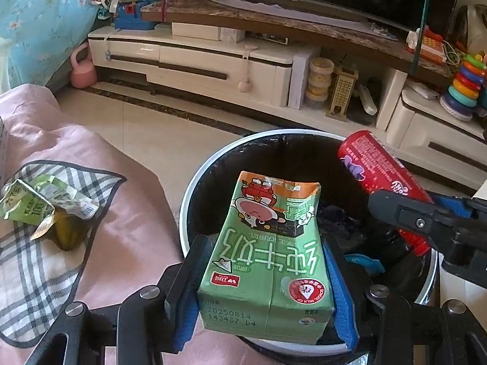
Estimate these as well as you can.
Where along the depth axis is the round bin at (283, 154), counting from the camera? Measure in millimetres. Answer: I'd say 267 mm.
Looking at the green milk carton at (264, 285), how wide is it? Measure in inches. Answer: I'd estimate 1.7 in.
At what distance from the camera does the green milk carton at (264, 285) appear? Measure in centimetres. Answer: The green milk carton at (264, 285) sits about 8.7 cm away.
